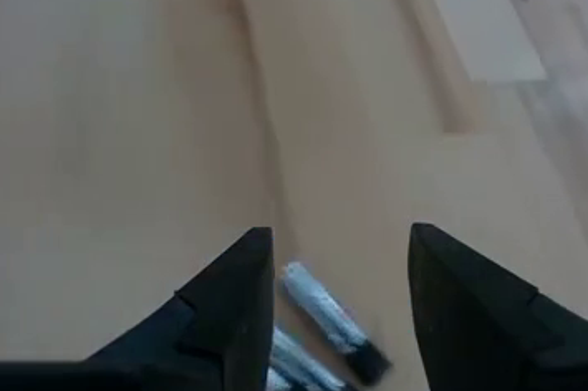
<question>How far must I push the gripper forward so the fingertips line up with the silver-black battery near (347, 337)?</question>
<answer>3.7 cm</answer>
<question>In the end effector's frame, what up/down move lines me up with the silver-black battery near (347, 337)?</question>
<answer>down 5.3 cm</answer>
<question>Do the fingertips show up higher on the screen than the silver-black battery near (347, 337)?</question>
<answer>yes</answer>
